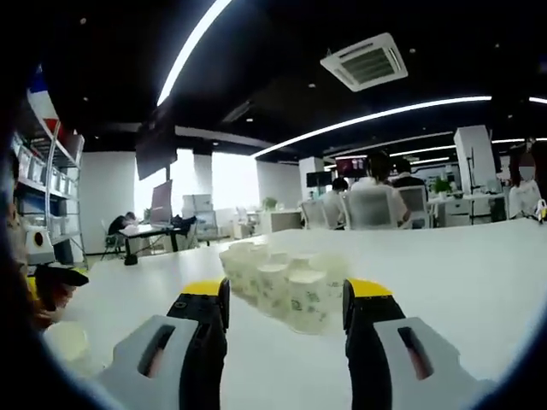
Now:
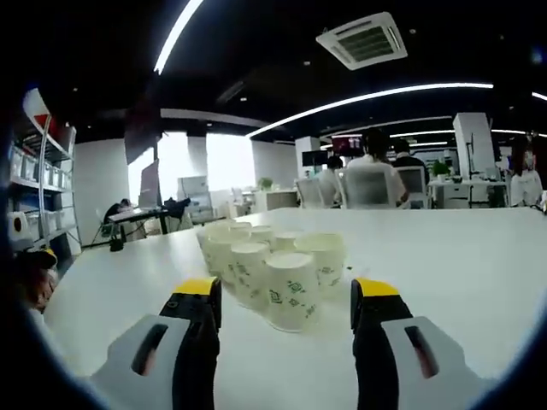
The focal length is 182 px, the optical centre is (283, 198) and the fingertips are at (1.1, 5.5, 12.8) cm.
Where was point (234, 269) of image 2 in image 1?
[258, 284]
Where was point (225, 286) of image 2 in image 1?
[247, 298]
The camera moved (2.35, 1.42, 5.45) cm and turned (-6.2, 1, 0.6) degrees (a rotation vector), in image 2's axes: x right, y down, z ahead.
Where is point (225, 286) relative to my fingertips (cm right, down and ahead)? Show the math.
In image 1: (247, 298)
Lens distortion: too large to triangulate
Depth by eye ~ 27.0 cm
Right of the camera ~ -9.9 cm
Down from the camera ~ 15.0 cm
Offset = (right, down, depth) - fingertips = (-9.9, 15.0, 27.0) - (1.1, 5.5, 12.8) = (-11.0, 9.5, 14.2) cm
Between the fingers? no
